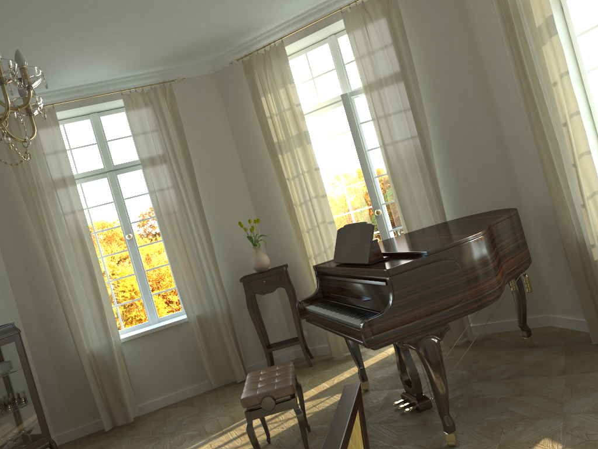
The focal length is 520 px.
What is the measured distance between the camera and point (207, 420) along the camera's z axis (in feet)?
15.9

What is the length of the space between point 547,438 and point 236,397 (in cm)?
318

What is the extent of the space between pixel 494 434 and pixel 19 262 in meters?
4.78

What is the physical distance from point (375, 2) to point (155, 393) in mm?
4635

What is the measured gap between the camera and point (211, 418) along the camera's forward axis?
4.87m

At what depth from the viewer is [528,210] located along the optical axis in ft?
15.3

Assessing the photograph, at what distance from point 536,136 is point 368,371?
2.56 m

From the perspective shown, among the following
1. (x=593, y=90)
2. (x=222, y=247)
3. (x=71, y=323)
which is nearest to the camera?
(x=593, y=90)

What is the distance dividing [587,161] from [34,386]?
5.02 m

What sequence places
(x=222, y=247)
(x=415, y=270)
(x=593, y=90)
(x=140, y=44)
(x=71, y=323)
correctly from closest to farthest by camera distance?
(x=415, y=270), (x=593, y=90), (x=140, y=44), (x=71, y=323), (x=222, y=247)

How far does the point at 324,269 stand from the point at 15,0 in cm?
298

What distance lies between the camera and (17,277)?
5.41 meters

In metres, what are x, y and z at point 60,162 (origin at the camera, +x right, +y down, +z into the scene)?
(-2.47, -0.64, 5.38)

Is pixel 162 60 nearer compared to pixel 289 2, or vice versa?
pixel 289 2

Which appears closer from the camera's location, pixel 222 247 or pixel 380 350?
pixel 380 350

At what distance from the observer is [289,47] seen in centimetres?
568

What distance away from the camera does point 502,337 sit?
480 cm

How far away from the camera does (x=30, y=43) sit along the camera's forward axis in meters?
4.34

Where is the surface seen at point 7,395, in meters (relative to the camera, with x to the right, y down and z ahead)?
(-2.57, 1.50, 4.58)

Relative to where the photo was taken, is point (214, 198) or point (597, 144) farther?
point (214, 198)

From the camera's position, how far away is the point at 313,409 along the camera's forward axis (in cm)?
439

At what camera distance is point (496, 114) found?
4.69 m

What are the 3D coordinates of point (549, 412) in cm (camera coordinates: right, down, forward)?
(156, 117, 322)
